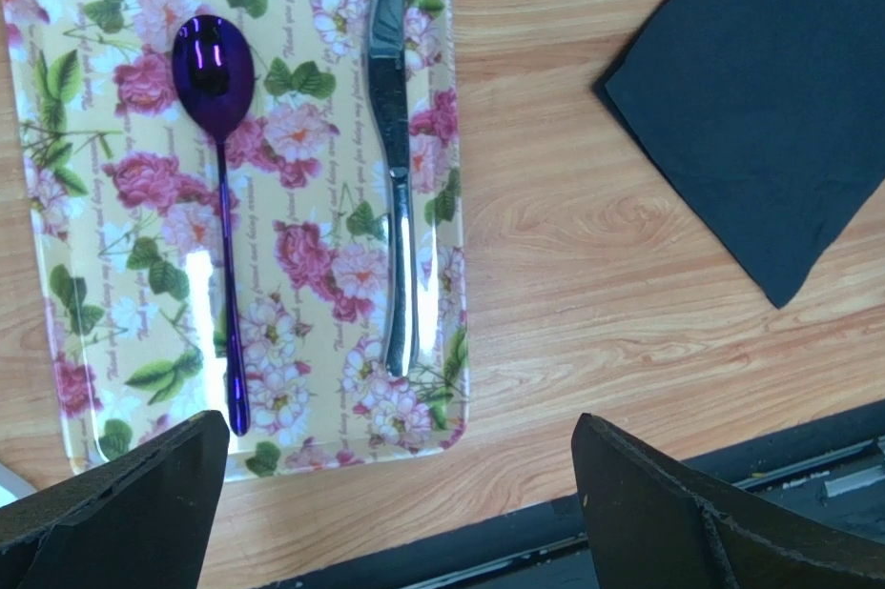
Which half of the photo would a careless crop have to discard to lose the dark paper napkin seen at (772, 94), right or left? right
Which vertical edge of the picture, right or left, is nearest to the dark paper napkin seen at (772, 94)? right
